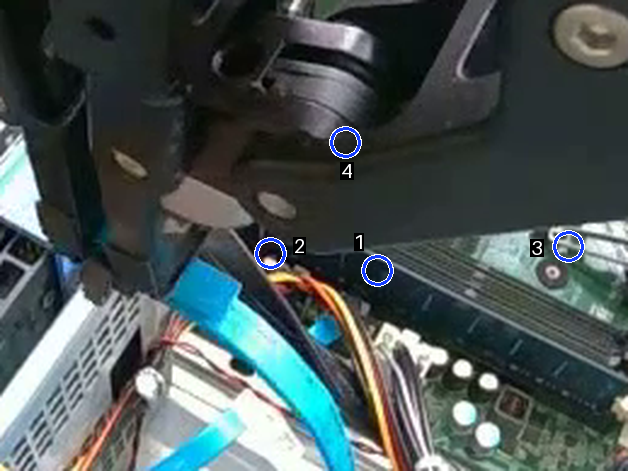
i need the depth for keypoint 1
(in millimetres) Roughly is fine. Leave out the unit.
327

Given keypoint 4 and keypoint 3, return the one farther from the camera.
keypoint 3

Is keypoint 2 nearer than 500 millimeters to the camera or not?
yep

